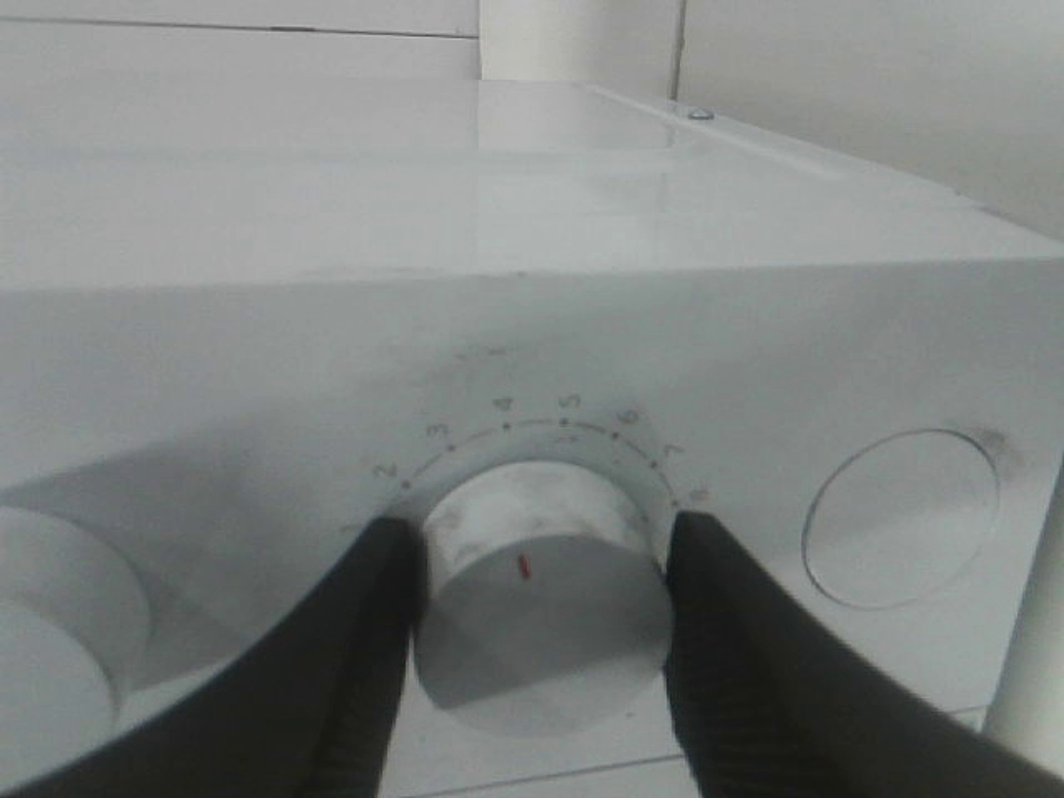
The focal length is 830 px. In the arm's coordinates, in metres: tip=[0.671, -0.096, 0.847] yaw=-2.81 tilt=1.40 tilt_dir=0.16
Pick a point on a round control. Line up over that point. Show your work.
Round control: pixel (544, 630)
Where the gripper would land: (533, 583)
Gap right in the picture: about 0.013 m
Gap up in the picture: about 0.000 m
Picture right, in the arm's axes = (cos(yaw), sin(yaw)) = (cos(-2.81), sin(-2.81)) = (-0.946, -0.326)
Picture up, in the arm's axes = (-sin(yaw), cos(yaw)) = (0.326, -0.946)
Move = gap right * picture right + gap up * picture up = 0.013 * (-0.946, -0.326) + 0.000 * (0.326, -0.946) = (-0.012, -0.004) m
Target = tip + move = (0.671, -0.096) + (-0.012, -0.004) = (0.659, -0.100) m
Length of the move = sqrt((-0.012)^2 + (-0.004)^2) = 0.013 m
Lined up to begin with (within 0.02 m)? 0.013 < 0.02, so yes
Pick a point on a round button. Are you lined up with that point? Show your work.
Round button: pixel (903, 516)
Where the gripper would land: (533, 583)
Gap right in the picture: about -0.006 m, ignoring height (the point only appears right of the landing spot because of the viewpoint)
Gap up in the picture: about 0.004 m
Picture right, in the arm's axes = (cos(yaw), sin(yaw)) = (cos(-2.81), sin(-2.81)) = (-0.946, -0.326)
Picture up, in the arm's axes = (-sin(yaw), cos(yaw)) = (0.326, -0.946)
Move = gap right * picture right + gap up * picture up = -0.006 * (-0.946, -0.326) + 0.004 * (0.326, -0.946) = (0.007, -0.002) m
Target = tip + move = (0.671, -0.096) + (0.007, -0.002) = (0.678, -0.098) m
Length of the move = sqrt(0.007^2 + (-0.002)^2) = 0.007 m
Lined up (within 0.02 m)? 0.007 < 0.02, so yes
